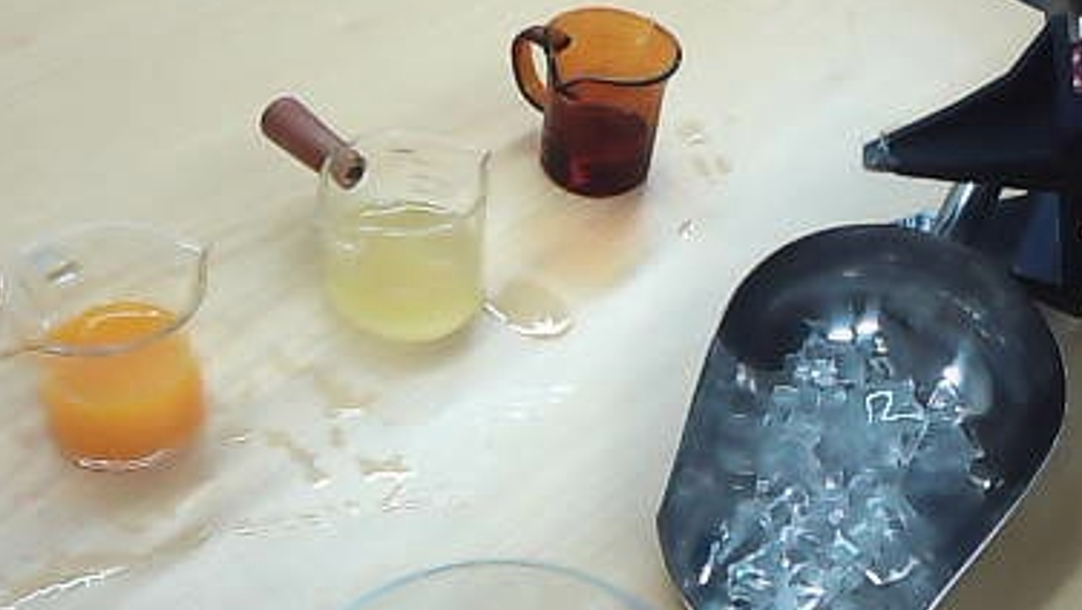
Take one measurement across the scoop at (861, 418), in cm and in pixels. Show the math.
True size ≈ 11.8 cm
Opposite edges: (712, 344), (1021, 498)
Apparent size = √((1021 − 712)² + (498 − 344)²) = 345 px
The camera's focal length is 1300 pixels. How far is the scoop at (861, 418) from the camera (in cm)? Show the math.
Depth = focal length × true size ÷ apparent size = 1300 × 11.8 ÷ 345 = 44.5 cm
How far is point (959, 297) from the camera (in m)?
0.473
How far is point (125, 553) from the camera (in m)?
0.411
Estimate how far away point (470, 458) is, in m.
0.457
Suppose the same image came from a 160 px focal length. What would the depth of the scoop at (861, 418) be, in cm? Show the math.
Depth = focal length × true size ÷ apparent size = 160 × 11.8 ÷ 345 = 5.5 cm
